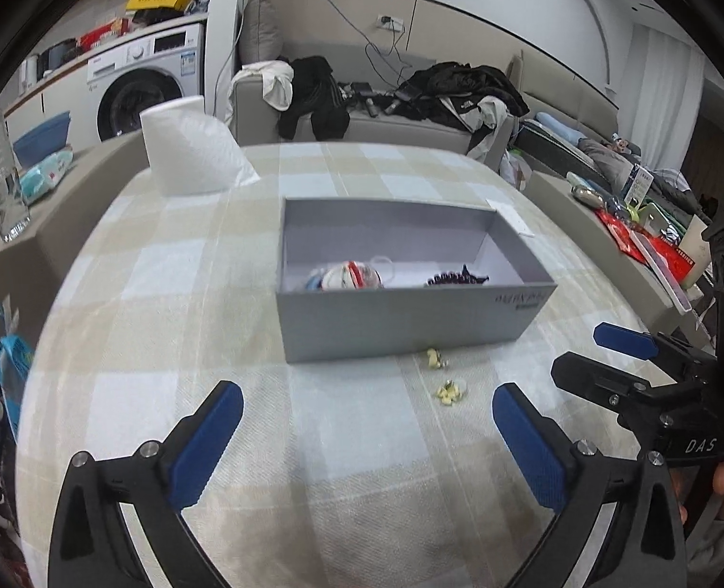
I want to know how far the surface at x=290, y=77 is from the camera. 919 millimeters
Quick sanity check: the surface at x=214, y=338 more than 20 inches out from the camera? nope
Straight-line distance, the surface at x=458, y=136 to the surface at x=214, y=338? 1412 millimeters
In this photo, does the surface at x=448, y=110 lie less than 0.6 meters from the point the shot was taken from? nope
